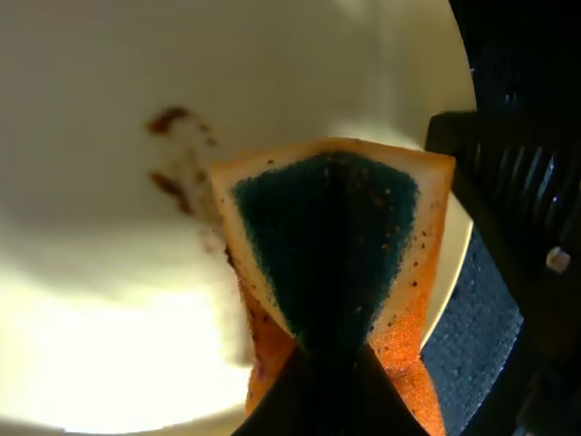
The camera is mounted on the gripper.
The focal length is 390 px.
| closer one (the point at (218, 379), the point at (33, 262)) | point at (33, 262) |
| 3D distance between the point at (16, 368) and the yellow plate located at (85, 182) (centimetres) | 6 |
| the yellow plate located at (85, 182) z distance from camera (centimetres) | 12 |
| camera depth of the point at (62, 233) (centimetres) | 12 |
